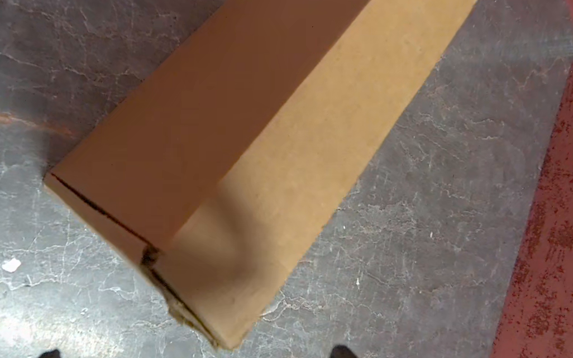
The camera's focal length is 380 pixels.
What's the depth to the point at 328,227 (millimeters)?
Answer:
375mm
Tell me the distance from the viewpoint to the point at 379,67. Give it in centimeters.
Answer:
14.5cm
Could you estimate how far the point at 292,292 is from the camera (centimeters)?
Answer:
35.2cm
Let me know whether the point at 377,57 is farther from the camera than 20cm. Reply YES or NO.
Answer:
NO
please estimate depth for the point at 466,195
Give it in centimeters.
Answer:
56.5cm
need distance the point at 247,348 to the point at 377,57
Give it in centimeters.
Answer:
25.4cm
